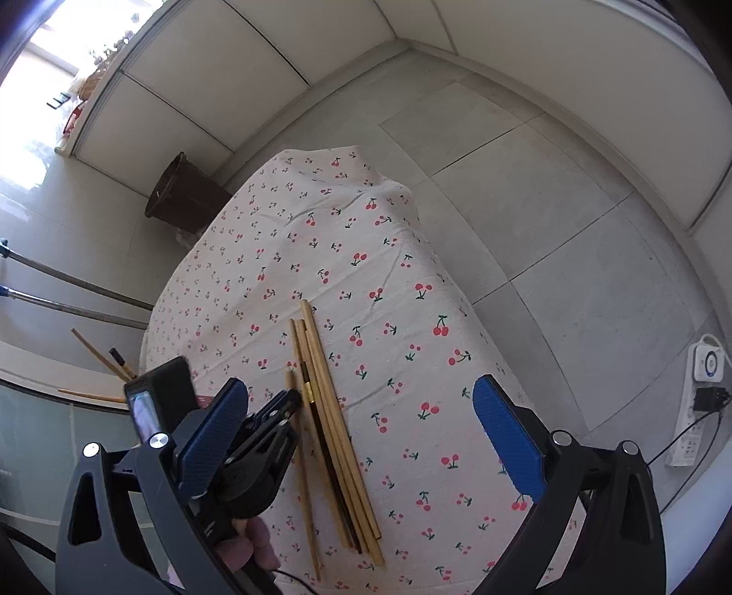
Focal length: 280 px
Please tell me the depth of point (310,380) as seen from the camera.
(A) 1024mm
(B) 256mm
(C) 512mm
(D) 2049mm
(B)

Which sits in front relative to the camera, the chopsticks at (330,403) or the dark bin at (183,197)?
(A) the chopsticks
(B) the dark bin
(A)

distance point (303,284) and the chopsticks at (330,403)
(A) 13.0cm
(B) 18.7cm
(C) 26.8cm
(A)

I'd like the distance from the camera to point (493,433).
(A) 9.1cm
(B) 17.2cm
(A)

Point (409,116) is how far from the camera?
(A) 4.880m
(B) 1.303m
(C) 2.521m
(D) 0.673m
(D)

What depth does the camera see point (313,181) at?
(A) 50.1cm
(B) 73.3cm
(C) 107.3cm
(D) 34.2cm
(D)

